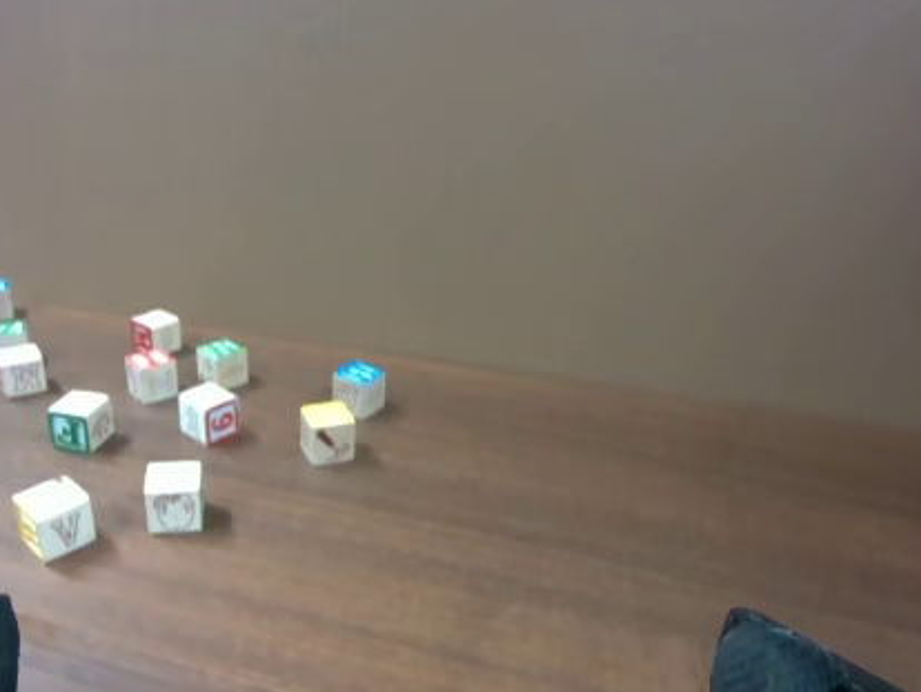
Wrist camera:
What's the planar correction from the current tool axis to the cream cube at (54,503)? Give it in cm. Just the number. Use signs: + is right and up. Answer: (-16.8, -14.8)
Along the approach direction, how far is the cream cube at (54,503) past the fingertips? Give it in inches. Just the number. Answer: 9.7
